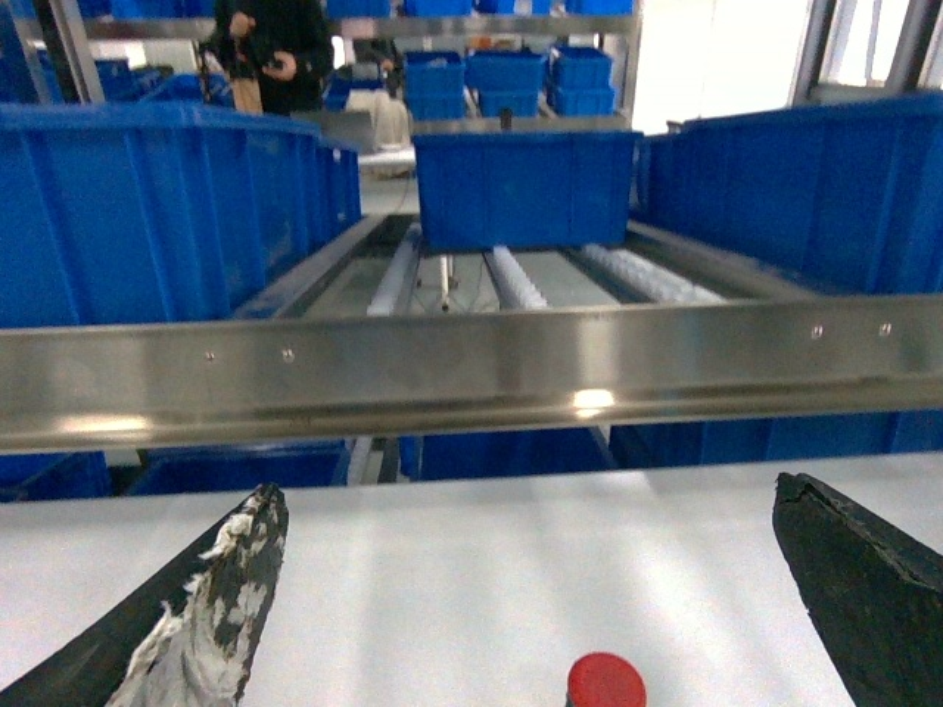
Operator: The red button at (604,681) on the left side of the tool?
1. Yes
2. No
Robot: 2
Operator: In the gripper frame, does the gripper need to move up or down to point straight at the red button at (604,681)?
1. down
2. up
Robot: 1
